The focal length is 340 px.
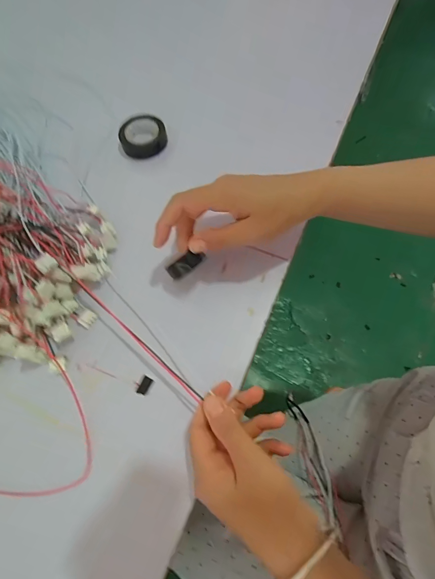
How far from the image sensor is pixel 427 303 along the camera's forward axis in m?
1.179

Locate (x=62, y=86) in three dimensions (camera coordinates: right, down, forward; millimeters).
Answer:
(-229, -300, 502)

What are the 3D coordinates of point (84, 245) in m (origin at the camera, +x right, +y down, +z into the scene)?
(-0.145, -0.048, 0.370)

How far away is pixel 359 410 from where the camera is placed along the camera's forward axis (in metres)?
0.491

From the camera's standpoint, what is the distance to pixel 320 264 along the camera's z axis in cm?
122.2

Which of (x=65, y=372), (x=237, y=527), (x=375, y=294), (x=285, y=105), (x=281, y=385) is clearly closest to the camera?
(x=237, y=527)

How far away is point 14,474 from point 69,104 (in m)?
0.475

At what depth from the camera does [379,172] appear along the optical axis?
329mm

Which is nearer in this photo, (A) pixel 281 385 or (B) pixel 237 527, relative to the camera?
(B) pixel 237 527

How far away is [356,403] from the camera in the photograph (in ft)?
1.662

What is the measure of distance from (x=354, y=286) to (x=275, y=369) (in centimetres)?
41.5

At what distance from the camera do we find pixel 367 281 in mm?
1208

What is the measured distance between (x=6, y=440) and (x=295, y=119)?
5.391ft

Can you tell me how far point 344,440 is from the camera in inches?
18.57

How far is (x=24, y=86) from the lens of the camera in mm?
513

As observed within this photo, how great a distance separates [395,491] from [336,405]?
0.483ft

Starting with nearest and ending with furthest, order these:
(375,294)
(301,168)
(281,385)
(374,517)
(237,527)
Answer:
(237,527) → (374,517) → (281,385) → (375,294) → (301,168)

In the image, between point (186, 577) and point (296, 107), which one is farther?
point (296, 107)

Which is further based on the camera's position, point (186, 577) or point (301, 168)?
point (301, 168)

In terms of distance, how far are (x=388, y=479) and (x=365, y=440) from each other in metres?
0.074

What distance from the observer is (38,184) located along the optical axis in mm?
413

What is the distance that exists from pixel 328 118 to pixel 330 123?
6.8 cm

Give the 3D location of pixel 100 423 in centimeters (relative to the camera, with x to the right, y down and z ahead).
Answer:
(-11.1, 12.6, 32.1)
